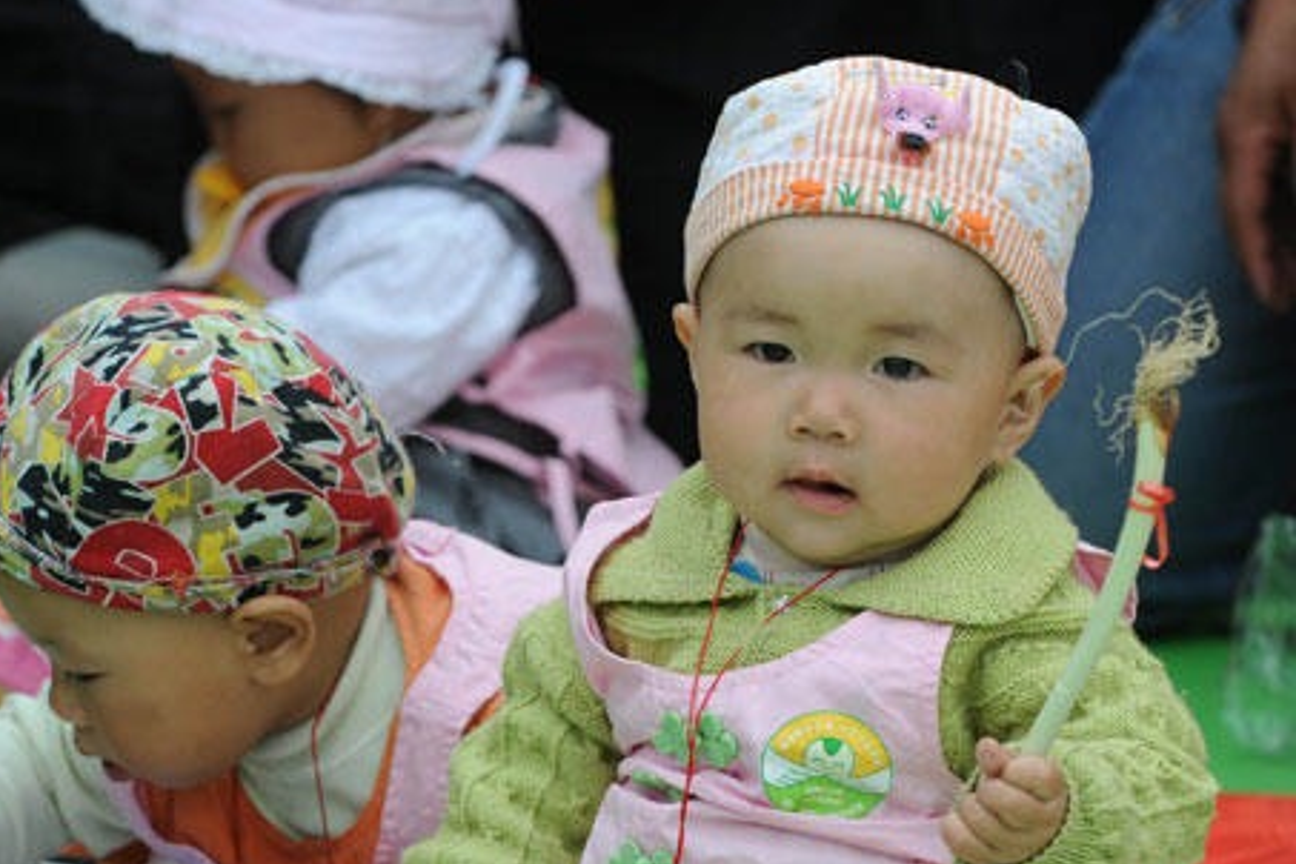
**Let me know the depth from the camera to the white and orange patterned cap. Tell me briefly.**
Estimated at 1.40 meters.

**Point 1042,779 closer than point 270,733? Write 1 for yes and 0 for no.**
1

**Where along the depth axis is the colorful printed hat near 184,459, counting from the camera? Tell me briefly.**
1.56 meters.

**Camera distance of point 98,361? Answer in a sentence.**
Its depth is about 1.56 meters.

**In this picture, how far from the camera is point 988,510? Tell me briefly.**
About 1.45 meters from the camera.

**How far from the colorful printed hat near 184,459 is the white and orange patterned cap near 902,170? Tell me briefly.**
approx 0.33 meters

